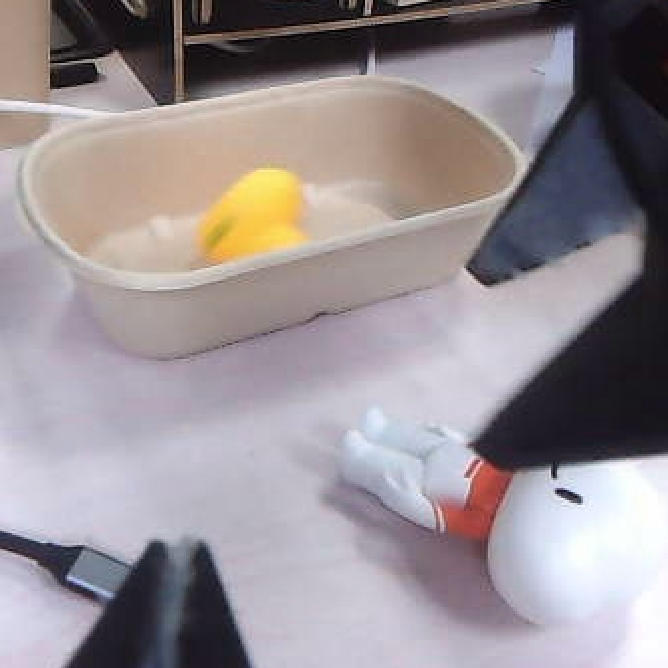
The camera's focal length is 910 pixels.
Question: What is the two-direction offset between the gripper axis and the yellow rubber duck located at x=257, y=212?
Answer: 2 mm to the right, 88 mm down

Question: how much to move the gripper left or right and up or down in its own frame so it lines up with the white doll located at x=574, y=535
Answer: 83 mm to the right, 103 mm down

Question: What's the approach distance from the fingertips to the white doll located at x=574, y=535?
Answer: 96 mm

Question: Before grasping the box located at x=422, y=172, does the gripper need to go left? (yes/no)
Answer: No

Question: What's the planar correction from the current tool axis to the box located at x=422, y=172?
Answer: 73 mm to the right, 103 mm down

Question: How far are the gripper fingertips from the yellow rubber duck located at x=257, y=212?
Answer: 249 mm

